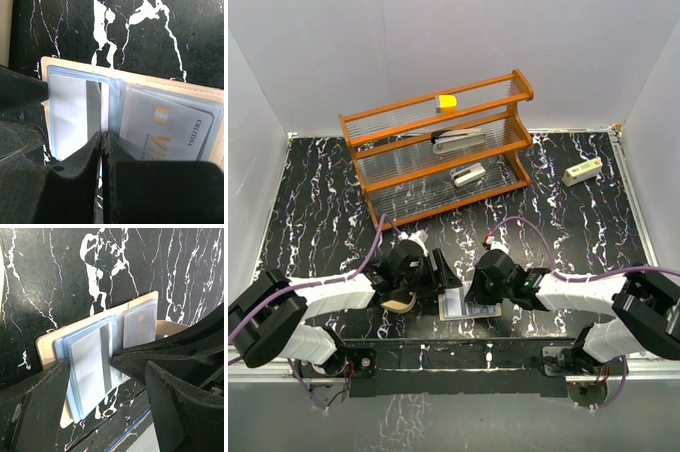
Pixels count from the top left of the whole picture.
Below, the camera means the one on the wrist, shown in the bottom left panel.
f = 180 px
> At what distance from the camera does the card holder at 89,365 appear? No need to be exact.
Depth: 17 centimeters.
> Not the pixel distance, the real one: how far is the card holder at 89,365 from the spot at pixel 189,270? No need to be exact.
Somewhere around 22 centimeters.
> How much distance separates the camera from the spot at pixel 114,311? No need to be exact.
It's 18 centimeters away.
> What's the 3D distance the spot at pixel 133,261 to the spot at pixel 114,311? No need to be exact.
Roughly 5 centimeters in a straight line.
> Report the depth value at the spot at pixel 211,342. No need to be exact.
14 centimeters.
> How far from the camera would you say the spot at pixel 133,261 is? No need to be exact.
Close to 18 centimeters.
> If you measured from the camera, would the spot at pixel 40,238 or the spot at pixel 129,258 be closer?
The spot at pixel 40,238.
> If I drew a straight line from the spot at pixel 177,270 to the spot at pixel 211,342, how long would it be? No need to be exact.
About 14 centimeters.
